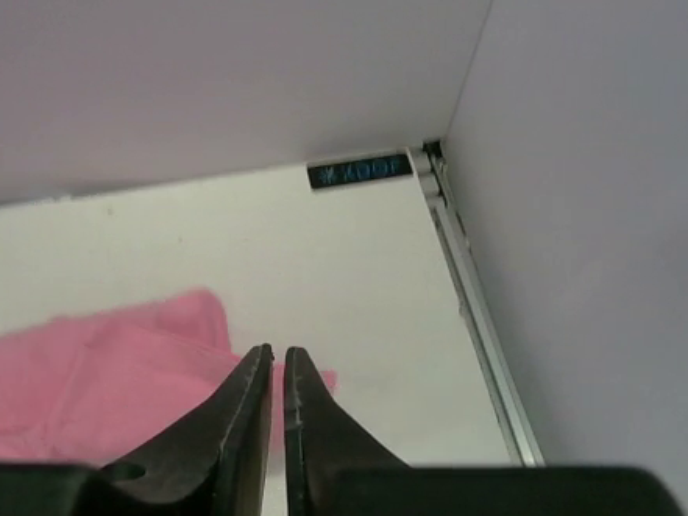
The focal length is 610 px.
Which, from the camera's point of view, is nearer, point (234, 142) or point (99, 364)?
point (99, 364)

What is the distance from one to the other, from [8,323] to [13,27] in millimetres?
269

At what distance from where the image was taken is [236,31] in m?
0.50

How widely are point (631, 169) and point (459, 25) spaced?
228mm

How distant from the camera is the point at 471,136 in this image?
2.023ft

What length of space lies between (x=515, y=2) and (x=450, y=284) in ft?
0.83

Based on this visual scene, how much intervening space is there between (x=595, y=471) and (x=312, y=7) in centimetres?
50.6

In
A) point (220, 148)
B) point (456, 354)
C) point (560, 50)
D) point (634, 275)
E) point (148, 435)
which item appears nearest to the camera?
point (634, 275)

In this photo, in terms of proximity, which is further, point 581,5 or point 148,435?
point 148,435

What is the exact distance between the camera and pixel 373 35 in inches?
21.10

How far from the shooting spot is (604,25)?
0.40 metres

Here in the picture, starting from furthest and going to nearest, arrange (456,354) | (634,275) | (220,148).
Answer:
(220,148), (456,354), (634,275)

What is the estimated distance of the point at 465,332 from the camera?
584 millimetres

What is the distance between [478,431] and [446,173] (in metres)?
0.28

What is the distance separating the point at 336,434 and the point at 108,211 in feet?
1.93

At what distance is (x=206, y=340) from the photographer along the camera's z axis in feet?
1.83

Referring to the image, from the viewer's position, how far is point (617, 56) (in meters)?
0.39

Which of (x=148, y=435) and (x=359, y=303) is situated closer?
(x=148, y=435)

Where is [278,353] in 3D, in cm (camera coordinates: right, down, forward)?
(-6.1, 8.8, 56.0)

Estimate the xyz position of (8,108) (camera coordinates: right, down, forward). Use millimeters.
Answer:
(-283, -127, 503)

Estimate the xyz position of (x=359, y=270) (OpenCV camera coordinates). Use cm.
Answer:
(1.5, 1.3, 60.7)

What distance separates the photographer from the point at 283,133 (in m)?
0.62

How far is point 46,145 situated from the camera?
1.811ft
